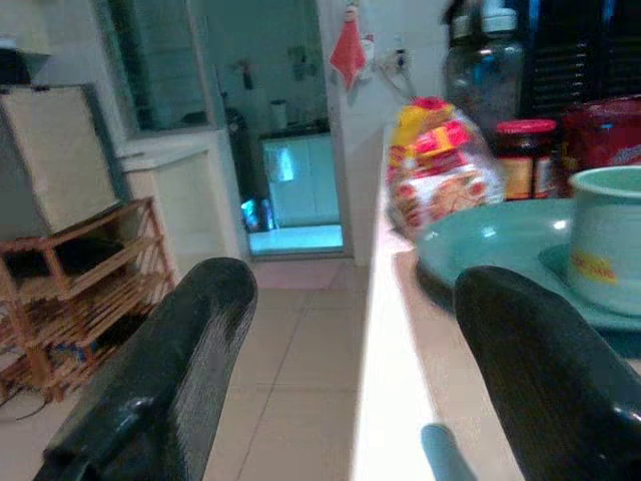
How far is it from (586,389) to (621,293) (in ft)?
0.792

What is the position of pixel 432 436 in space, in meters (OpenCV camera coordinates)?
(0.051, 0.092, 0.190)

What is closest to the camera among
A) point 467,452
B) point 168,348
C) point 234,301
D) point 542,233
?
point 168,348

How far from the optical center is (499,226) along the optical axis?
38.5 centimetres

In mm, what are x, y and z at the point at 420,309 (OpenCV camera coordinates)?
(71, 51, 299)

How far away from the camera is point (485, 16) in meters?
0.462

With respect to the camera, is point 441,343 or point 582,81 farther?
point 582,81

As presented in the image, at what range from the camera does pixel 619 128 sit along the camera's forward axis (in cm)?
37.5

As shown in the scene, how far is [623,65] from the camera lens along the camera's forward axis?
20.74 inches

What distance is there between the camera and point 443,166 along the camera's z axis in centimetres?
40.8

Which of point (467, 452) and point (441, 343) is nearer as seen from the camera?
point (467, 452)

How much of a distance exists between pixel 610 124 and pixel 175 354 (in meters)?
0.447

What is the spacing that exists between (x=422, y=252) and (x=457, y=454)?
6.50 inches

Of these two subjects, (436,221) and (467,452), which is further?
(436,221)

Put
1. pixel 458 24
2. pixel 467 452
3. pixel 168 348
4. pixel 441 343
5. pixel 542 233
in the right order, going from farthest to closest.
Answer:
pixel 458 24 → pixel 542 233 → pixel 441 343 → pixel 467 452 → pixel 168 348

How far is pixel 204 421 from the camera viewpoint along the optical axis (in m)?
0.073

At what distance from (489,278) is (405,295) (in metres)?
0.236

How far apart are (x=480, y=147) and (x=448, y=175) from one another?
4.5 cm

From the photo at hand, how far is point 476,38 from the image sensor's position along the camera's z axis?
467 mm

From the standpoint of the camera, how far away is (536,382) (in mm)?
68

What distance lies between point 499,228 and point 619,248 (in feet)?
0.460

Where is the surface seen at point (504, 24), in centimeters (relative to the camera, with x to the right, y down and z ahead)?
(20.8, -24.8, 46.6)

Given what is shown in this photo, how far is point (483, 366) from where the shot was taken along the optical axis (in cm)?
9.1
